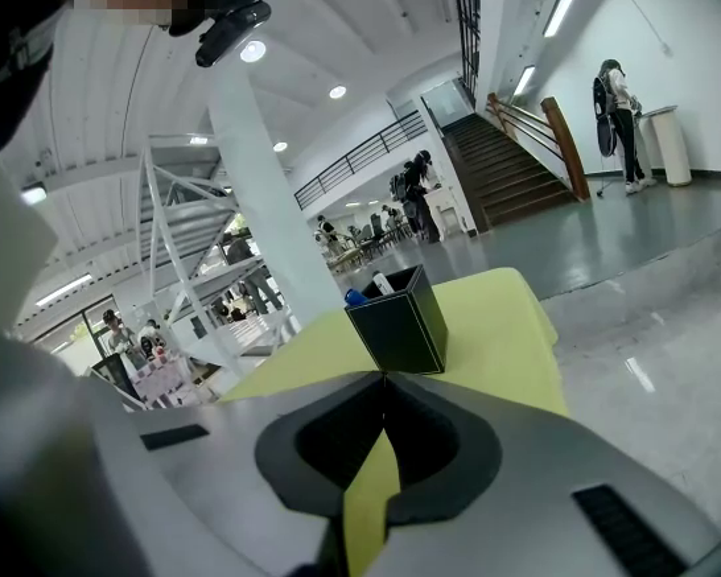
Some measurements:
> Can you tell me which is farther away, pixel [336, 189] or the black pen holder at pixel [400, 322]?
pixel [336, 189]
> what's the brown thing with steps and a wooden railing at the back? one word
stairs
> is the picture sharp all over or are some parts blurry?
some parts are blurry, especially the stuff close to the camera on the left edge.
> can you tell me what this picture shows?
a gripper reaches toward a black box with markers in it on a yellow-green covered table, inside a big hall with stairs and a few people in the background.
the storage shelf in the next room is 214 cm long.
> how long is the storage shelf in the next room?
the storage shelf is 214 cm long.
